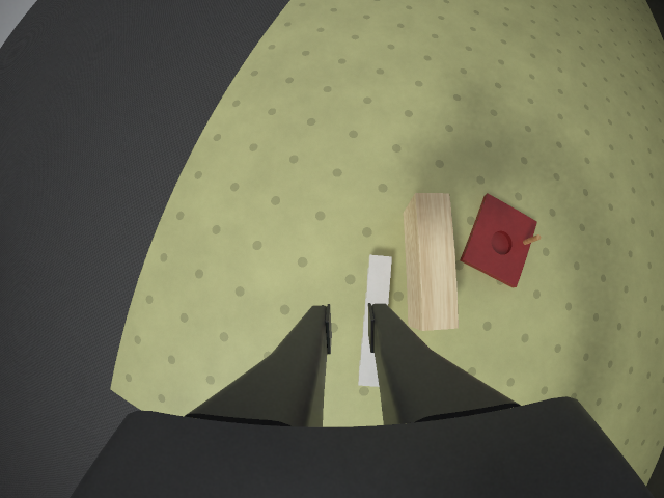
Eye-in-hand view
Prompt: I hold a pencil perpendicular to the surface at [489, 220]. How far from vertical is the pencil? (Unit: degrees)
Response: 0

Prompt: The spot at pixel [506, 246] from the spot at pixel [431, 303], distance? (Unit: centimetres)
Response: 14

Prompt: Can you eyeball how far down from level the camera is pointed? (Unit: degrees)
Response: 80

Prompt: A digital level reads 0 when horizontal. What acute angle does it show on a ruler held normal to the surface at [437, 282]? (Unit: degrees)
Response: 90

